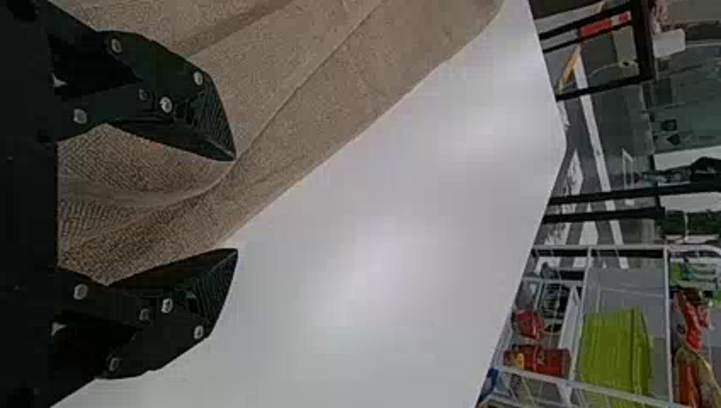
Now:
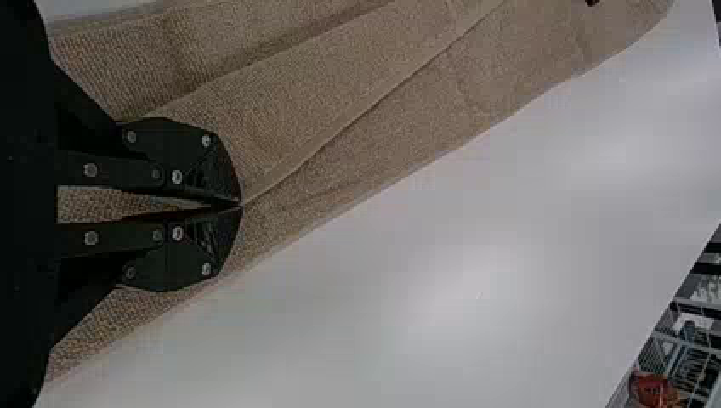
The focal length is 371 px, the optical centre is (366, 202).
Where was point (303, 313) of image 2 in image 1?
[254, 294]
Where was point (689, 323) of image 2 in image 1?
[545, 264]
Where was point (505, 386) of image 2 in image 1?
[429, 330]
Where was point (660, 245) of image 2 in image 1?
[521, 198]
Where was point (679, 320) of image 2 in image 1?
[538, 263]
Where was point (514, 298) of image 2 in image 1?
[425, 255]
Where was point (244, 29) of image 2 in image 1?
[159, 26]
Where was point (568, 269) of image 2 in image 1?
[461, 225]
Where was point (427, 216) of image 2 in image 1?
[348, 193]
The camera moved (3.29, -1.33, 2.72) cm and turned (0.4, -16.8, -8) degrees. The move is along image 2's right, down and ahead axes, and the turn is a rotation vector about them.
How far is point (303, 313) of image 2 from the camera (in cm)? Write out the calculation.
Same point in image 1: (254, 294)
Lens distortion: small
With the camera's turn undone = (254, 294) rotated by (-0.4, 16.8, 8) degrees = (354, 284)
Disparity in x = 354 - 303 = 51 px
Pixels from centre = 354 - 366 = -12 px
Depth = (focal length * move right - pixels from centre * move ahead) / disparity = (371 * 3.29 - (-12) * 2.72) / 51 = (1220.59 - (-32.64)) / 51 = 1253.23 / 51 = 24.6 cm
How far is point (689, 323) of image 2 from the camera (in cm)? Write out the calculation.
Same point in image 1: (545, 264)
Lens distortion: small
With the camera's turn undone = (545, 264) rotated by (-0.4, 16.8, 8) degrees = (692, 319)
Disparity in y = 319 - 323 = -4 px, too small to triangulate
Estimated depth ~ 210.1 cm
